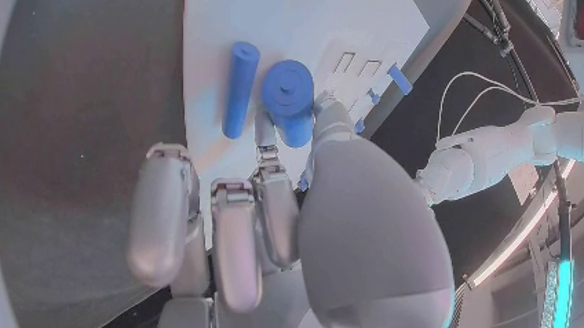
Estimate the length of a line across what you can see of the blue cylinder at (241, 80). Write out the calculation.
Physical size ≈ 4.9 cm
Endpoints: (234, 139), (247, 43)
Size in the image = √((247 − 234)² + (139 − 43)²) = 97 px
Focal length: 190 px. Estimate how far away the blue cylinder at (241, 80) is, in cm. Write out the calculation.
Distance from the camera = focal length × physical size ÷ size in the image = 190 × 4.9 ÷ 97 = 9.6 cm
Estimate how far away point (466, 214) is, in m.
0.819
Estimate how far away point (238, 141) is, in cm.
14.7
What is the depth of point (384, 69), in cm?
26.0
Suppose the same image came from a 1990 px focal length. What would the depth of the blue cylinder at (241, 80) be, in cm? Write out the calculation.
Distance from the camera = focal length × physical size ÷ size in the image = 1990 × 4.9 ÷ 97 = 100.5 cm
